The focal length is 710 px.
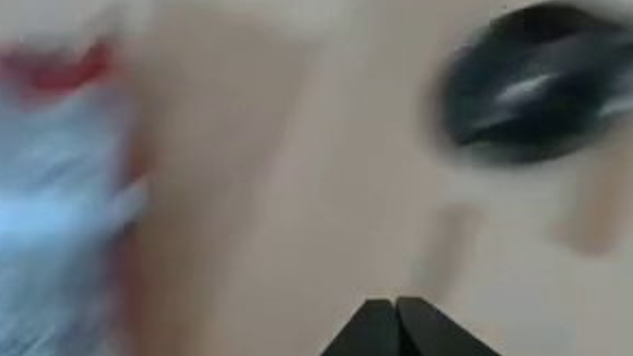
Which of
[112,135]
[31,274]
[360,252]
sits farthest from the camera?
[360,252]

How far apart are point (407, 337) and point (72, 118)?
94 mm

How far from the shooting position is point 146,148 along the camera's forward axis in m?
0.177

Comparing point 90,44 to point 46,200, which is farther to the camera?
point 90,44

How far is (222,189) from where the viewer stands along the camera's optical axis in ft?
0.578

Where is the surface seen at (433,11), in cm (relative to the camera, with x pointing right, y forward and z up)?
(3.1, 18.7, 4.4)

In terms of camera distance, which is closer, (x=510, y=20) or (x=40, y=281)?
(x=40, y=281)

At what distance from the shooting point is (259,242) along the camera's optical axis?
6.84 inches

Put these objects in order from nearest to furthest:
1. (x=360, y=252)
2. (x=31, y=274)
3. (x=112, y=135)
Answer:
(x=31, y=274), (x=112, y=135), (x=360, y=252)

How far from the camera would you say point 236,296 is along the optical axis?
6.73 inches

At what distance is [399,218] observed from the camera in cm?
17.6

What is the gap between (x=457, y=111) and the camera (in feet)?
0.581

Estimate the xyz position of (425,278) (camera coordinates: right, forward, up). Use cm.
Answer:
(2.7, 17.3, -2.5)

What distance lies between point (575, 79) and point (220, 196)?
0.092 m

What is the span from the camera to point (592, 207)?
17.8cm

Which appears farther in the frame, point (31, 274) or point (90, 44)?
point (90, 44)

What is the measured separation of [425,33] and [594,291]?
79 mm

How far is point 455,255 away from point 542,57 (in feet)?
0.175

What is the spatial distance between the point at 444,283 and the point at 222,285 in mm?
55

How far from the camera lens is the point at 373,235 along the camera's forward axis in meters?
0.175

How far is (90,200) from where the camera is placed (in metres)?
0.141

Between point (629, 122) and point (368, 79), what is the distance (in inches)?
2.75

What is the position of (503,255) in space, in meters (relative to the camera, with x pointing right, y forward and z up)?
(0.047, 0.175, -0.019)
